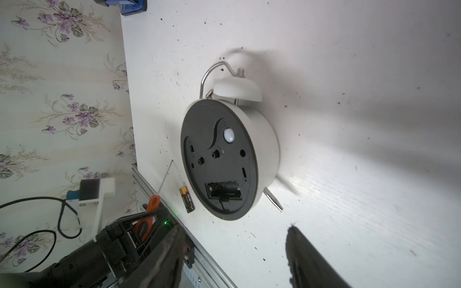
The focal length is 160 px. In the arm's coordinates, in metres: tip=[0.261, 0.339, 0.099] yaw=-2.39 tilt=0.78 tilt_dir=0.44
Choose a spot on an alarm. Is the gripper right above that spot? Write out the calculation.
Alarm: at (224, 159)
Where the gripper would land: (297, 180)
Offset right in the image ≈ -0.052 m
Offset up in the image ≈ 0.019 m
Image right, in the arm's axes = (cos(yaw), sin(yaw)) = (cos(-2.39), sin(-2.39)) = (-0.731, -0.683)
Image up, in the arm's axes = (-sin(yaw), cos(yaw)) = (0.683, -0.731)
Move = offset right × image right + offset up × image up = -0.052 × (-0.731, -0.683) + 0.019 × (0.683, -0.731) = (0.051, 0.022) m
New position = tip + move = (0.261, 0.339) + (0.051, 0.022) = (0.312, 0.361) m
Length of the move = √(0.051² + 0.022²) = 0.056 m
Lined up (within 0.02 m)? 0.056 ≥ 0.02, so no
